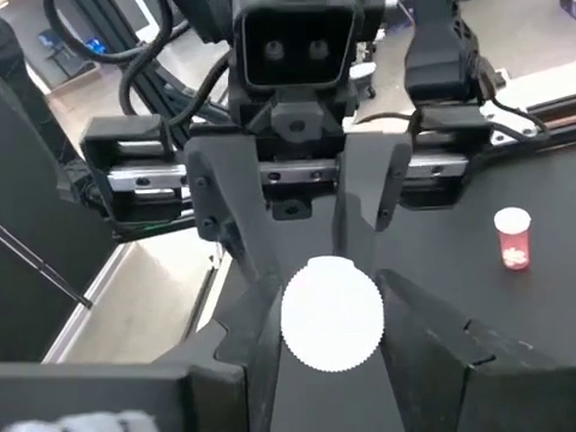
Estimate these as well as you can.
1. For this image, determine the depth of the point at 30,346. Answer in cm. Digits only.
192.8
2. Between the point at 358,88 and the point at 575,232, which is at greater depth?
point at 358,88
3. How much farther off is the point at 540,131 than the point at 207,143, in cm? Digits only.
31.4
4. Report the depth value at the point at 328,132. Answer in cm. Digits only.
18.0
